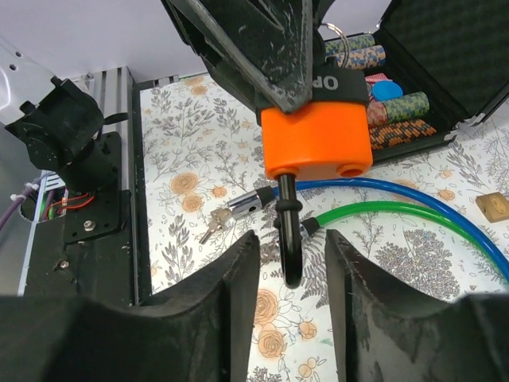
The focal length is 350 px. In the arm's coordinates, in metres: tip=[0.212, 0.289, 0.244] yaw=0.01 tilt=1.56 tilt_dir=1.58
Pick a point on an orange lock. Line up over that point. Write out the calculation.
Orange lock: pixel (316, 149)
Spot straight below the gripper: (291, 237)
Offset right in the image ≈ 0.012 m
Offset up in the image ≈ 0.013 m
Image right, in the arm's axes = (cos(yaw), sin(yaw)) = (cos(0.01), sin(0.01)) = (1.000, 0.010)
Image up, in the arm's axes = (-sin(yaw), cos(yaw)) = (-0.010, 1.000)
Move = offset right × image right + offset up × image up = 0.012 × (1.000, 0.010) + 0.013 × (-0.010, 1.000) = (0.012, 0.013) m
New position = tip + move = (0.212, 0.289) + (0.012, 0.013) = (0.224, 0.302) m
Length of the move = √(0.012² + 0.013²) = 0.018 m
Lined up before moving (within 0.02 m)? 0.018 < 0.02, so yes
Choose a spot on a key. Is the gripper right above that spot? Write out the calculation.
Key: pixel (221, 214)
Spot straight below the gripper: (291, 237)
Offset right in the image ≈ -0.108 m
Offset up in the image ≈ 0.182 m
Image right, in the arm's axes = (cos(yaw), sin(yaw)) = (cos(0.01), sin(0.01)) = (1.000, 0.010)
Image up, in the arm's axes = (-sin(yaw), cos(yaw)) = (-0.010, 1.000)
Move = offset right × image right + offset up × image up = -0.108 × (1.000, 0.010) + 0.182 × (-0.010, 1.000) = (-0.110, 0.181) m
New position = tip + move = (0.212, 0.289) + (-0.110, 0.181) = (0.102, 0.470) m
Length of the move = √((-0.110)² + 0.181²) = 0.212 m
Lined up (within 0.02 m)? 0.212 ≥ 0.02, so no
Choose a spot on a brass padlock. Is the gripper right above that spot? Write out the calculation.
Brass padlock: pixel (495, 204)
Spot straight below the gripper: (291, 237)
Offset right in the image ≈ 0.237 m
Offset up in the image ≈ 0.180 m
Image right, in the arm's axes = (cos(yaw), sin(yaw)) = (cos(0.01), sin(0.01)) = (1.000, 0.010)
Image up, in the arm's axes = (-sin(yaw), cos(yaw)) = (-0.010, 1.000)
Move = offset right × image right + offset up × image up = 0.237 × (1.000, 0.010) + 0.180 × (-0.010, 1.000) = (0.235, 0.182) m
New position = tip + move = (0.212, 0.289) + (0.235, 0.182) = (0.447, 0.471) m
Length of the move = √(0.235² + 0.182²) = 0.297 m
Lined up (within 0.02 m)? 0.297 ≥ 0.02, so no
